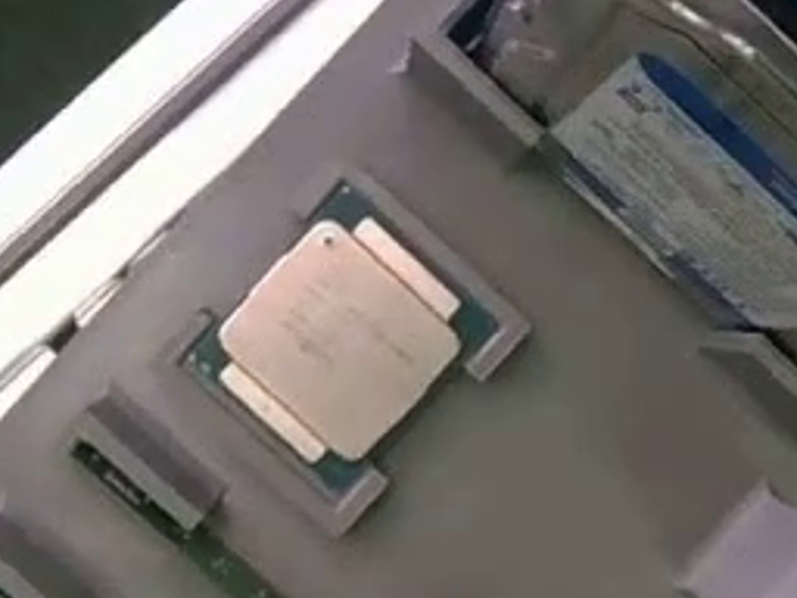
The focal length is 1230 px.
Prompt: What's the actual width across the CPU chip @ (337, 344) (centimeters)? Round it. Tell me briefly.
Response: The width of the CPU chip @ (337, 344) is 4 centimeters.

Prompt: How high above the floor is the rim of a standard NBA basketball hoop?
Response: 10 feet

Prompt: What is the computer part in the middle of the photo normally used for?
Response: It is a processor, which carries out a computer's instructions.

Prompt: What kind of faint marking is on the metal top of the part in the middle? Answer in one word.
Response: Text

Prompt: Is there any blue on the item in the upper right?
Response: Yes, the item in the upper right is partly blue.

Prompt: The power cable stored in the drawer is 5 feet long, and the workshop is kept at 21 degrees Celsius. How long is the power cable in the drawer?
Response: 5 feet

